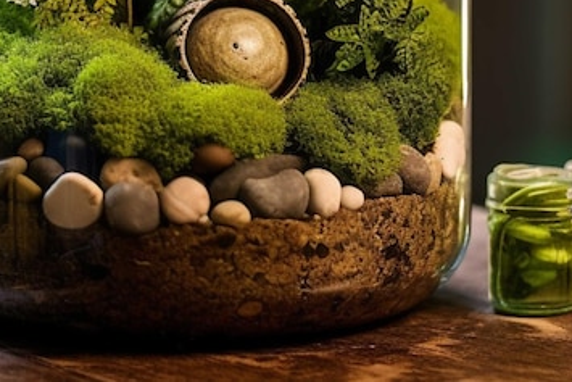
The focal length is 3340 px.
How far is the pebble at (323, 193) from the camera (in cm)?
138.0
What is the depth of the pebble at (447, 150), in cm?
144.5
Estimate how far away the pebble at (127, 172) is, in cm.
136.8
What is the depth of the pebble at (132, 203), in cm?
136.5
